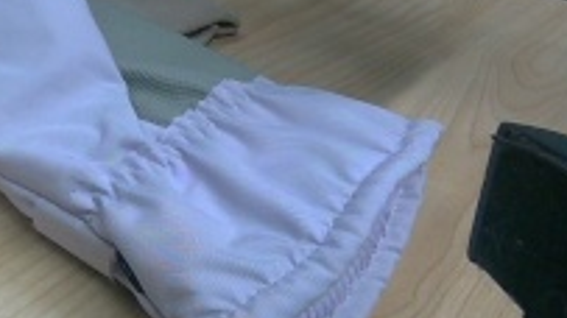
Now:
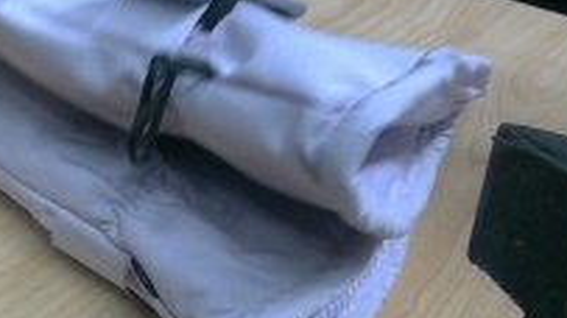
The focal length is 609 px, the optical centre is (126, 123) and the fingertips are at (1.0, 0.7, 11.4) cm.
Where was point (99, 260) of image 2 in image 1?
[82, 250]
